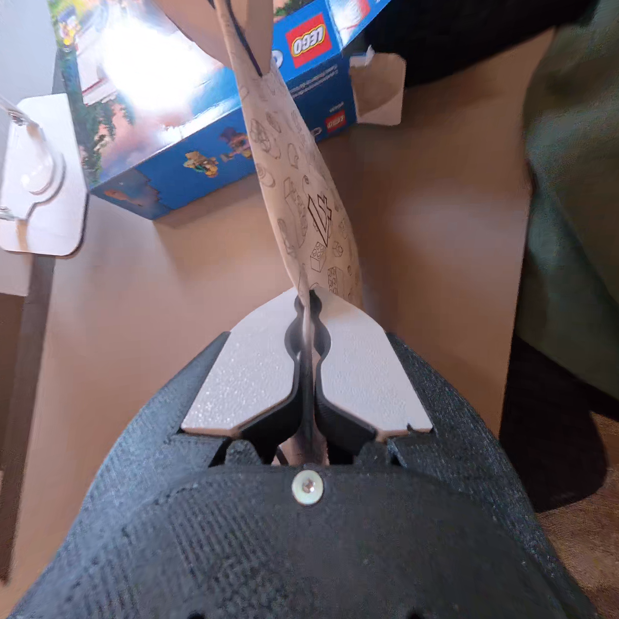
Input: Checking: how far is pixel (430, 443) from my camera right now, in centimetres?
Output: 6
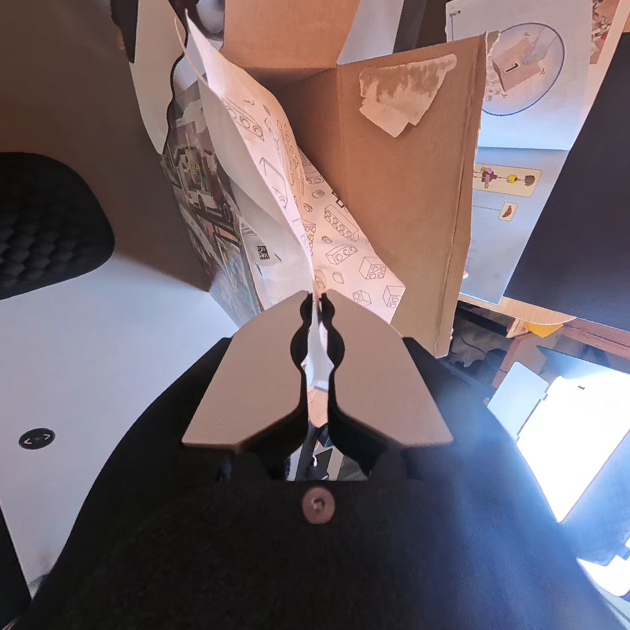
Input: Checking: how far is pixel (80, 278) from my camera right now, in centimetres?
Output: 34
